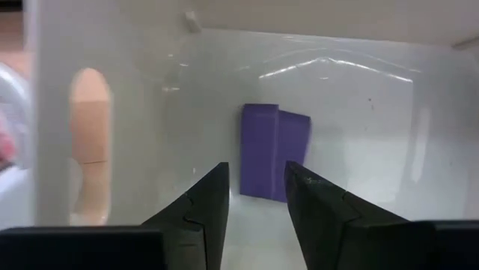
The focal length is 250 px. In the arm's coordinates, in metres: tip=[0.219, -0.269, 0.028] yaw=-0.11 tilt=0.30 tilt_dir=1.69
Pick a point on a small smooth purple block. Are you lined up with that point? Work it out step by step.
Small smooth purple block: pixel (260, 117)
Spot straight below the gripper: (261, 167)
Gap right in the image ≈ -0.001 m
Gap up in the image ≈ 0.026 m
Image right, in the arm's axes = (cos(yaw), sin(yaw)) = (cos(-0.11), sin(-0.11)) = (0.994, -0.110)
Image up, in the arm's axes = (-sin(yaw), cos(yaw)) = (0.110, 0.994)
Move = gap right × image right + gap up × image up = -0.001 × (0.994, -0.110) + 0.026 × (0.110, 0.994) = (0.002, 0.026) m
New position = tip + move = (0.219, -0.269) + (0.002, 0.026) = (0.221, -0.243) m
Distance to move = √(0.002² + 0.026²) = 0.026 m
Lined up (within 0.02 m)? 0.026 ≥ 0.02, so no
